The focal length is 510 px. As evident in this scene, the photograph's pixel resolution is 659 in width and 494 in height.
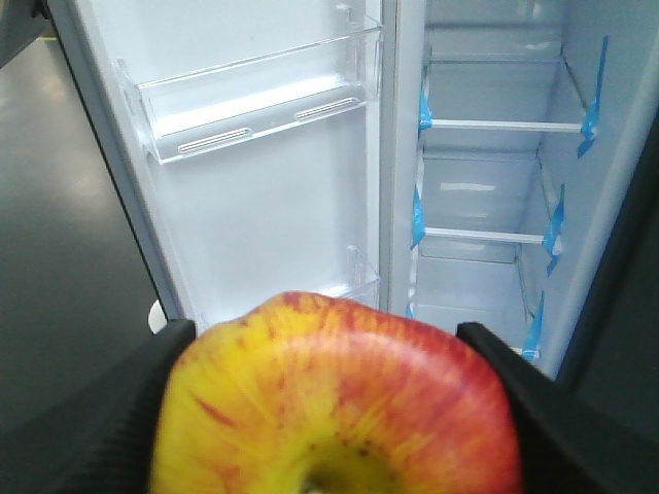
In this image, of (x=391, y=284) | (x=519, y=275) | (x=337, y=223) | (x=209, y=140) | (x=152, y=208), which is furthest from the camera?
(x=519, y=275)

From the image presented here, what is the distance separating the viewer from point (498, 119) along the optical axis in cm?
122.5

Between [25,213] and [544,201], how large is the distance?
2249 mm

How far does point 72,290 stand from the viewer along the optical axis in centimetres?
195.6

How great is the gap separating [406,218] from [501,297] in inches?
25.26

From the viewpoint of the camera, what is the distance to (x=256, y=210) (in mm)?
703

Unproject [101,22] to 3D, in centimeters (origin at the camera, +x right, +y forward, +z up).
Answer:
(-20.8, 47.2, 19.3)

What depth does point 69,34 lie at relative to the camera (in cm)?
46.9

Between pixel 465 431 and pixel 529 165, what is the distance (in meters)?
1.34

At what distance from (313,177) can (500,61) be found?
68.2 centimetres

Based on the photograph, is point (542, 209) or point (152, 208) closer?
point (152, 208)

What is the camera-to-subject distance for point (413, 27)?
2.225 feet

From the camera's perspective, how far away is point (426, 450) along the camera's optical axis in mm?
81

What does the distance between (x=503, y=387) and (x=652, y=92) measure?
2.552ft

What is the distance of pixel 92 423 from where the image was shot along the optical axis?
7.4cm

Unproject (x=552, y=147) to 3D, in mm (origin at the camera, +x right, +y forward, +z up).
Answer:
(514, 1167, 190)

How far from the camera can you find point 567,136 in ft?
3.44

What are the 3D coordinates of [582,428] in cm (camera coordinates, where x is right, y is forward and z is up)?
(3.8, 7.5, -2.9)

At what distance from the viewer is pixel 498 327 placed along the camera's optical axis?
1464 millimetres

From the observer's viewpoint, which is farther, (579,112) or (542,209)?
(542,209)

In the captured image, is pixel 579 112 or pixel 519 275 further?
pixel 519 275

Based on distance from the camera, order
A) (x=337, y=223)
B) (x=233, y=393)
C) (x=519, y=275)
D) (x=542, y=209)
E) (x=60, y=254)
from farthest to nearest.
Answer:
(x=60, y=254)
(x=519, y=275)
(x=542, y=209)
(x=337, y=223)
(x=233, y=393)
